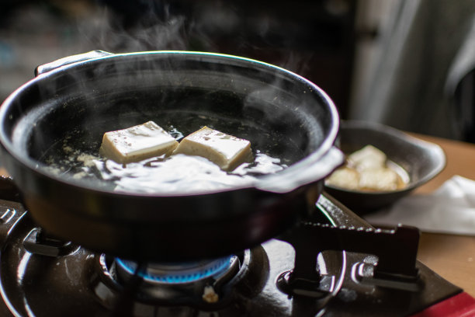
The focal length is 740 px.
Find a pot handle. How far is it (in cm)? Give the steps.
Position in the image: (303, 175)
Edges: (258, 189), (344, 158)
Size in the image = √((344 − 258)² + (189 − 158)²) = 91 px
True size ≈ 5.5 cm
Distance = focal length × true size / size in the image = 740 × 5.5 / 91 = 44.7 cm
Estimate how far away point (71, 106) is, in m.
0.58
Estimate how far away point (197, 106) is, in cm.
63.4
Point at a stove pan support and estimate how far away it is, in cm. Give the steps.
Position in the image: (360, 242)
Edges: (279, 238), (416, 258)
Size in the image = √((416 − 279)² + (258 − 238)²) = 138 px
True size ≈ 10.2 cm
Distance = focal length × true size / size in the image = 740 × 10.2 / 138 = 54.7 cm
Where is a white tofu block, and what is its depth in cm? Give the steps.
Position in the image: (137, 143)
Edges: (99, 149), (175, 140)
Size in the image = √((175 − 99)² + (149 − 140)²) = 77 px
True size ≈ 5.8 cm
Distance = focal length × true size / size in the image = 740 × 5.8 / 77 = 55.7 cm
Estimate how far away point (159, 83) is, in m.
0.62
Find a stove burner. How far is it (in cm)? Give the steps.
Position in the image: (176, 269)
Edges: (119, 273), (230, 265)
Size in the image = √((230 − 119)² + (273 − 265)²) = 111 px
True size ≈ 8.2 cm
Distance = focal length × true size / size in the image = 740 × 8.2 / 111 = 54.7 cm
